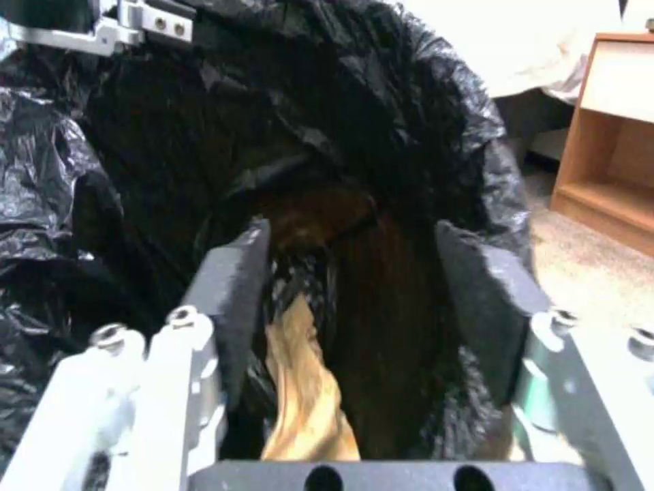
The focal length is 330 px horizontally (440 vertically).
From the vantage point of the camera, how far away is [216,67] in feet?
0.78

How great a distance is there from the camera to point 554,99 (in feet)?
3.73

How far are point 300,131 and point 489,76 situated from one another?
0.83 meters

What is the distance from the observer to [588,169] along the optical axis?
3.963ft

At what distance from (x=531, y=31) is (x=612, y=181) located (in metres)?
0.64

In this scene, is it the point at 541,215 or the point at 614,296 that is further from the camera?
the point at 541,215

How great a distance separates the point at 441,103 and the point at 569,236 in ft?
3.66

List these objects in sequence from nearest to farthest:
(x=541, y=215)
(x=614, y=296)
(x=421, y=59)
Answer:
1. (x=421, y=59)
2. (x=614, y=296)
3. (x=541, y=215)

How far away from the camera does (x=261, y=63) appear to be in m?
0.24

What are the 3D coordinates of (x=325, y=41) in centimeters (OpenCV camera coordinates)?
(-0.1, -10.0, 21.6)

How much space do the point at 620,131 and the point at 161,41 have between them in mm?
1576

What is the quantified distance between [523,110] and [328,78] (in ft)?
3.61

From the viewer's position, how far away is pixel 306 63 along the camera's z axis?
0.754 feet

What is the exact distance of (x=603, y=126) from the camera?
1.16 meters

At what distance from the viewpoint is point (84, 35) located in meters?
0.18

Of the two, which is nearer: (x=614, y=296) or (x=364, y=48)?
(x=364, y=48)

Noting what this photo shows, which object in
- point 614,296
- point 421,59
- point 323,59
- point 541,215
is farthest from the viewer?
point 541,215

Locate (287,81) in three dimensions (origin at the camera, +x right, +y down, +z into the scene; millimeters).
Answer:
(-29, -91, 242)

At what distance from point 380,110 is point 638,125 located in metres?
1.45

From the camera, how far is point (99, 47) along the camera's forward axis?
0.602 ft

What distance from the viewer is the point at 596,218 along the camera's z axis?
1.07 m

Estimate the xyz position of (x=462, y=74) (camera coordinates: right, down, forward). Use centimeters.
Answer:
(7.2, -6.9, 17.6)
